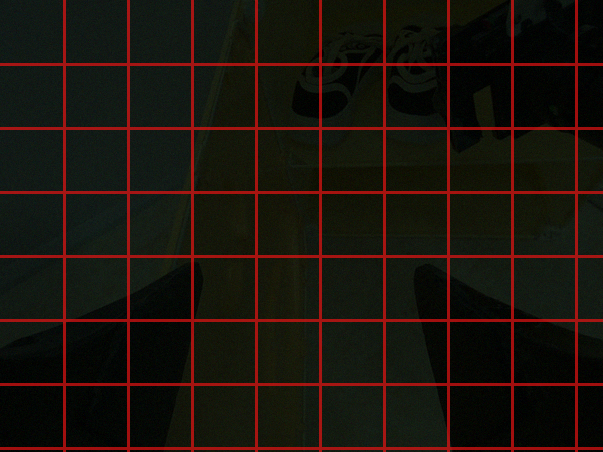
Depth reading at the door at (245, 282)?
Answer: 28.0cm
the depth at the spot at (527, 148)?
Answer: 38.8cm
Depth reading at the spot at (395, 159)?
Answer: 42.3cm
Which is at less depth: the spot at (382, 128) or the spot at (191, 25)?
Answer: the spot at (382, 128)
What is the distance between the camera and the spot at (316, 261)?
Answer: 54.6cm
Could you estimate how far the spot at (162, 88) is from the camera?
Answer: 58.2cm
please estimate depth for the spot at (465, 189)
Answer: 57.0cm
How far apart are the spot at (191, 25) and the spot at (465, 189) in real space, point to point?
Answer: 48.7cm
